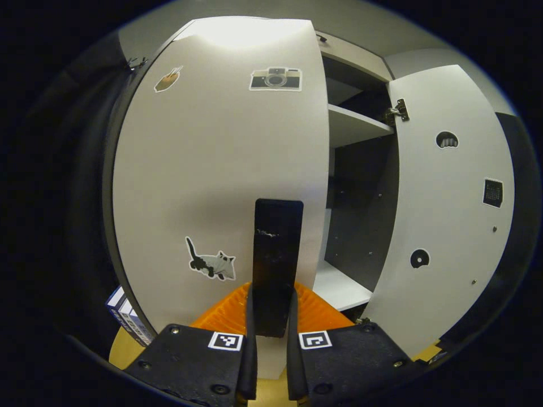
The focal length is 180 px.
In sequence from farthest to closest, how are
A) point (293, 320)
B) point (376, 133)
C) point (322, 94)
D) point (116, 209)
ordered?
1. point (376, 133)
2. point (322, 94)
3. point (116, 209)
4. point (293, 320)

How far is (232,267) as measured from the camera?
0.154 metres

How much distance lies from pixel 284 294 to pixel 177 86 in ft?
0.754

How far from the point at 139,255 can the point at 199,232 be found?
6.8cm

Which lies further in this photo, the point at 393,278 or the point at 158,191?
the point at 393,278

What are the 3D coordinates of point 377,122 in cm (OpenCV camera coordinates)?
(21.1, -18.3, 28.1)

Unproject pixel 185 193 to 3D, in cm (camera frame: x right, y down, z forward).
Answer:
(-7.0, -1.0, 13.6)

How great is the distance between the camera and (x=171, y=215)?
134 millimetres

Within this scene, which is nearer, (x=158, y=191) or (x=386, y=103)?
(x=158, y=191)

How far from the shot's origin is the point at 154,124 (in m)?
0.119

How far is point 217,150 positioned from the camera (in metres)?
0.139

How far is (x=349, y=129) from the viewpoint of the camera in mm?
341

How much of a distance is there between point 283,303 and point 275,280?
2.9cm

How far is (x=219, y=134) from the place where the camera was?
13.8 centimetres

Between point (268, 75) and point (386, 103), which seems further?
point (386, 103)

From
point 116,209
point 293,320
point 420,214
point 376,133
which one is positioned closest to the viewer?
point 293,320

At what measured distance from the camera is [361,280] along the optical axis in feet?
1.263

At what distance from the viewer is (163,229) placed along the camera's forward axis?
13.3 centimetres

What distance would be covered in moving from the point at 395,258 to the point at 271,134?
34.5cm

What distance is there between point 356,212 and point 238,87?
1.380ft

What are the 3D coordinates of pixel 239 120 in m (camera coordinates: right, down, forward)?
(-0.028, -0.083, 0.141)

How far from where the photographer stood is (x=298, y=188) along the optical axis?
0.161 meters
